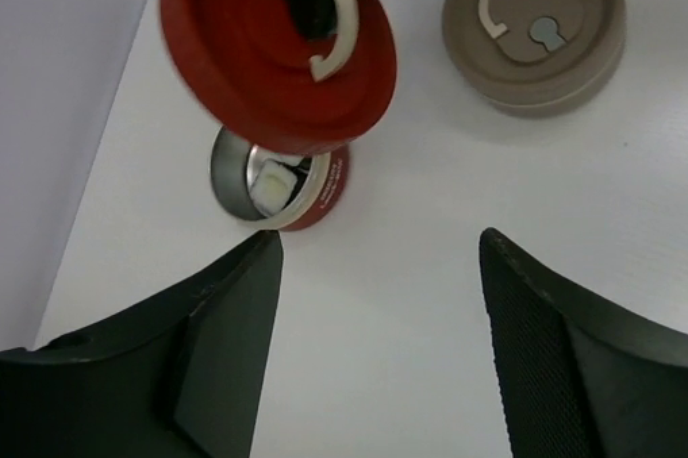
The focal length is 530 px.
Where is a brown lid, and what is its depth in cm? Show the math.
Pixel: (533, 18)
Endpoints: (442, 21), (623, 21)
Apparent span = 623 − 442 = 181 px
True span ≈ 11.3 cm
Distance = focal length × true span ÷ apparent span = 530 × 11.3 ÷ 181 = 33.1 cm
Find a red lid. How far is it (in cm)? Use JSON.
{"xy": [238, 52], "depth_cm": 21.5}
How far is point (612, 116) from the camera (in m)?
0.359
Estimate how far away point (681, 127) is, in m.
0.339
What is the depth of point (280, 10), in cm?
22.9
